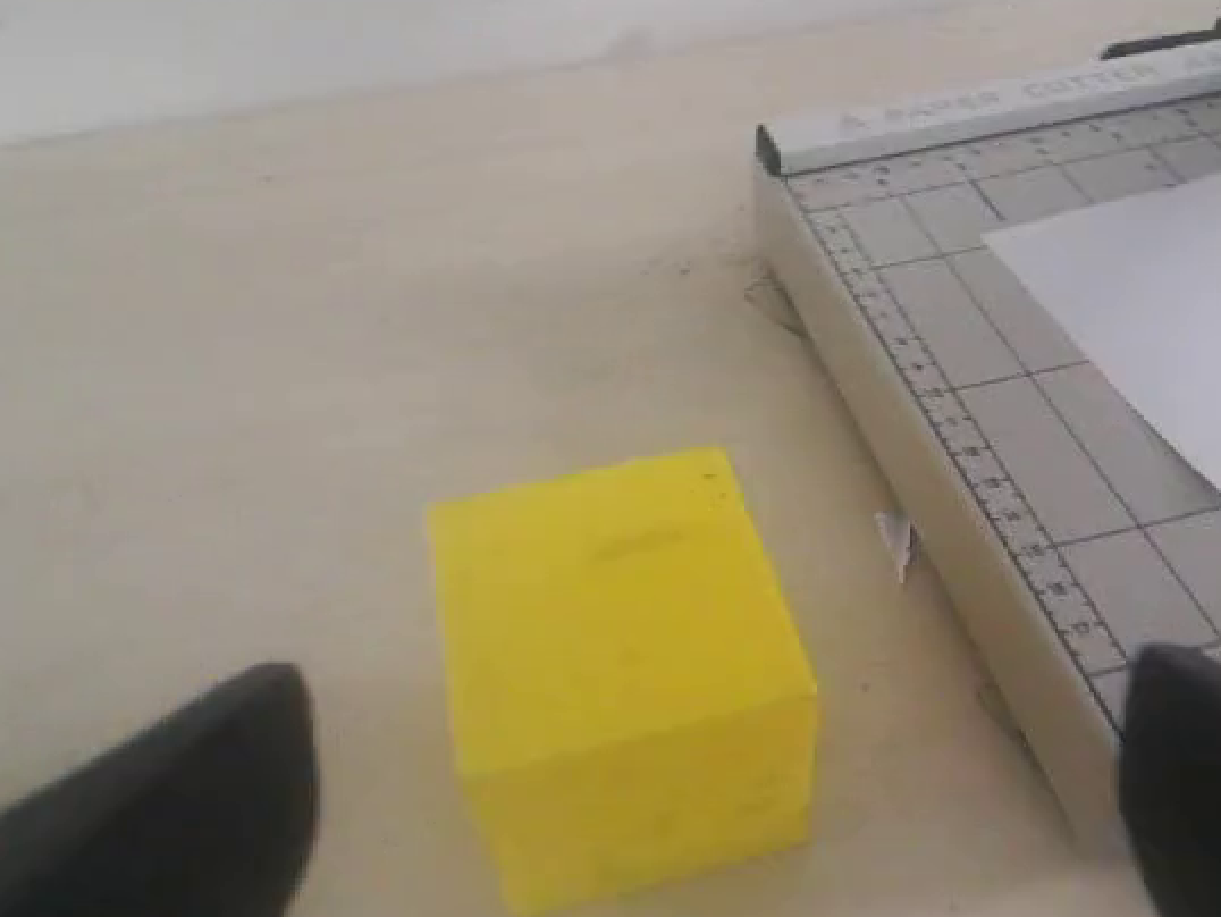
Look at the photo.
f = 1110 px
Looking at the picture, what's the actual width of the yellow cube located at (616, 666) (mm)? 60 mm
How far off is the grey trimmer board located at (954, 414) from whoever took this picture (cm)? 26.1 cm
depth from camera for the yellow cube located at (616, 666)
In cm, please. 18.7 cm
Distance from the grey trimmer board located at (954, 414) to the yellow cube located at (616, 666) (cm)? 11.3 cm
